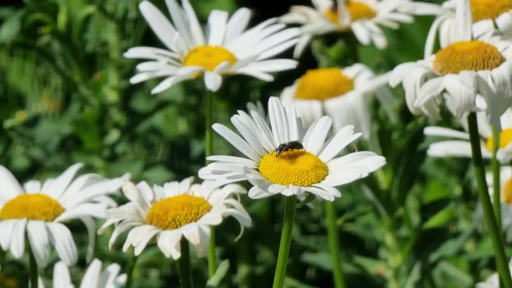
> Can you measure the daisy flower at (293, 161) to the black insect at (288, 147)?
1.0 centimeters
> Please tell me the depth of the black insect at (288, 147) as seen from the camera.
37.1 centimeters
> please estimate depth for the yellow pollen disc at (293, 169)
35.7 centimeters
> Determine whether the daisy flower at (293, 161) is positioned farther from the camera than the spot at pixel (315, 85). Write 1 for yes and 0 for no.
0
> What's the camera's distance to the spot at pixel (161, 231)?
38.6 centimeters
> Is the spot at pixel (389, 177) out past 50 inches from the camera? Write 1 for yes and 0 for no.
0
